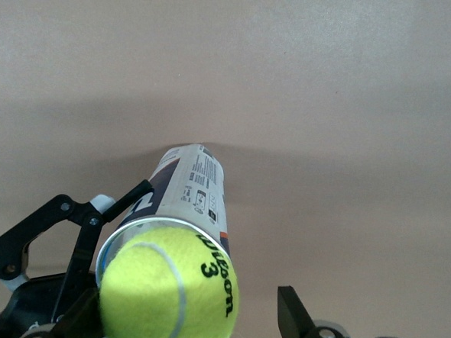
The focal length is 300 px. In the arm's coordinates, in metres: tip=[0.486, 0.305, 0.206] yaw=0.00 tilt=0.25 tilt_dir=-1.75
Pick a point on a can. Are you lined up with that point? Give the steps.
Can: at (186, 196)
Where the gripper would land: (191, 291)
Error right in the picture ≈ -0.006 m
Error up in the picture ≈ 0.042 m
Picture right, in the arm's axes = (cos(yaw), sin(yaw)) = (cos(0.00), sin(0.00)) = (1.000, 0.000)
Picture up, in the arm's axes = (-sin(yaw), cos(yaw)) = (0.000, 1.000)
Move = error right × picture right + error up × picture up = -0.006 × (1.000, 0.000) + 0.042 × (0.000, 1.000) = (-0.006, 0.042) m
New position = tip + move = (0.486, 0.305) + (-0.006, 0.042) = (0.480, 0.347) m
Length of the move = √((-0.006)² + 0.042²) = 0.042 m
Lined up (within 0.02 m)? 0.042 ≥ 0.02, so no
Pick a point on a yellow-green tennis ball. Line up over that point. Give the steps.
Yellow-green tennis ball: at (170, 293)
Where the gripper would land: (191, 291)
Error right in the picture ≈ -0.006 m
Error up in the picture ≈ 0.024 m
Picture right, in the arm's axes = (cos(yaw), sin(yaw)) = (cos(0.00), sin(0.00)) = (1.000, 0.000)
Picture up, in the arm's axes = (-sin(yaw), cos(yaw)) = (0.000, 1.000)
Move = error right × picture right + error up × picture up = -0.006 × (1.000, 0.000) + 0.024 × (0.000, 1.000) = (-0.006, 0.024) m
New position = tip + move = (0.486, 0.305) + (-0.006, 0.024) = (0.480, 0.329) m
Length of the move = √((-0.006)² + 0.024²) = 0.025 m
Already lined up (within 0.02 m)? 0.025 ≥ 0.02, so no
